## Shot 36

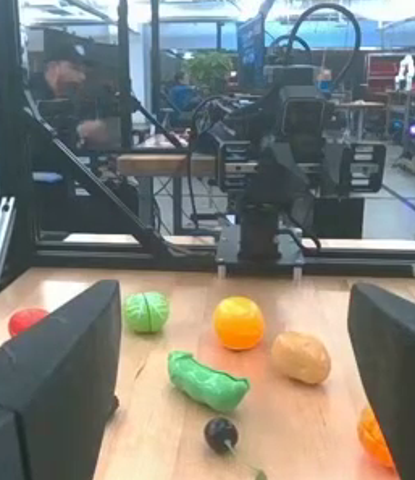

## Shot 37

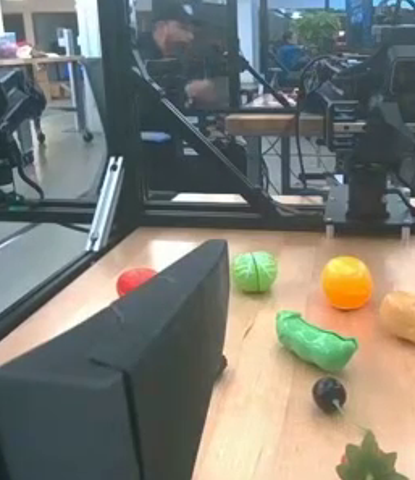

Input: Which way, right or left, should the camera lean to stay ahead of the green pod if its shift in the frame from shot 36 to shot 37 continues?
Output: Right
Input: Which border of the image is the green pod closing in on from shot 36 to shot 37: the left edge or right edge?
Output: Right edge
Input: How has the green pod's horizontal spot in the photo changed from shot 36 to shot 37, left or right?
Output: Right
